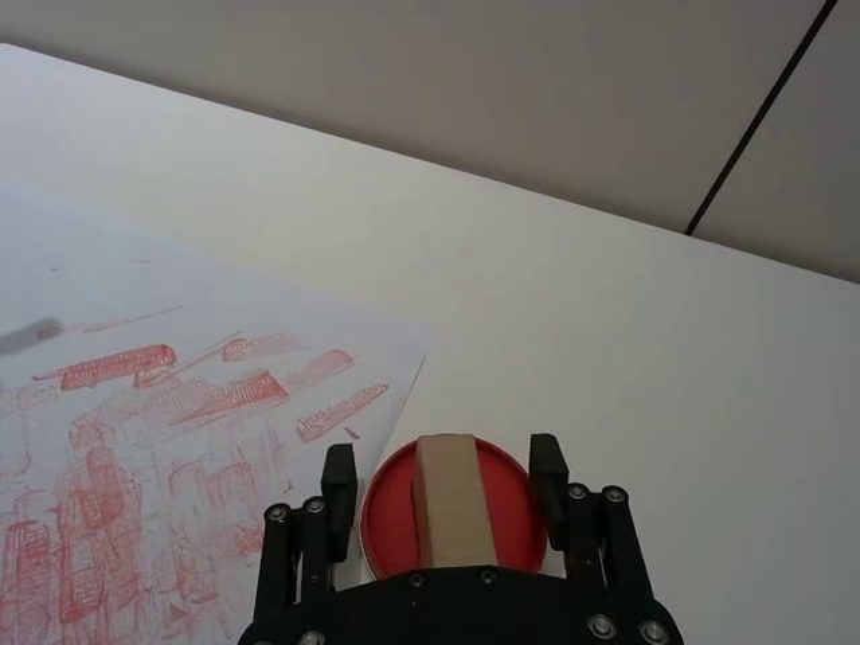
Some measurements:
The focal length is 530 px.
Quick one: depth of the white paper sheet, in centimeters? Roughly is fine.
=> The depth is 21 centimeters.
